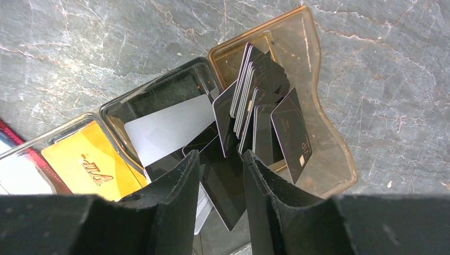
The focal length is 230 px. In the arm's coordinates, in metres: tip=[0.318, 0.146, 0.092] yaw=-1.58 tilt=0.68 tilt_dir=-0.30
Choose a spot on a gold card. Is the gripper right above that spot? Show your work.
Gold card: at (94, 172)
Going straight down, the gripper lands at: (207, 132)
Offset right in the image ≈ -0.101 m
Offset up in the image ≈ -0.034 m
Image right, in the arm's axes = (cos(yaw), sin(yaw)) = (cos(-1.58), sin(-1.58)) = (-0.009, -1.000)
Image up, in the arm's axes = (-sin(yaw), cos(yaw)) = (1.000, -0.009)
Move = offset right · image right + offset up · image up = -0.101 · (-0.009, -1.000) + (-0.034) · (1.000, -0.009) = (-0.033, 0.101) m
New position = tip + move = (0.318, 0.146) + (-0.033, 0.101) = (0.285, 0.247) m
Distance to move = √((-0.033)² + 0.101²) = 0.106 m
Lined up (within 0.02 m)? 0.106 ≥ 0.02, so no
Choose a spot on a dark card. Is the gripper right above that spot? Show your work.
Dark card: at (286, 116)
Going straight down, the gripper lands at: (207, 132)
Offset right in the image ≈ 0.075 m
Offset up in the image ≈ 0.011 m
Image right, in the arm's axes = (cos(yaw), sin(yaw)) = (cos(-1.58), sin(-1.58)) = (-0.009, -1.000)
Image up, in the arm's axes = (-sin(yaw), cos(yaw)) = (1.000, -0.009)
Move = offset right · image right + offset up · image up = 0.075 · (-0.009, -1.000) + 0.011 · (1.000, -0.009) = (0.010, -0.075) m
New position = tip + move = (0.318, 0.146) + (0.010, -0.075) = (0.328, 0.071) m
Distance to move = √(0.010² + (-0.075)²) = 0.076 m
Lined up (within 0.02 m)? 0.076 ≥ 0.02, so no
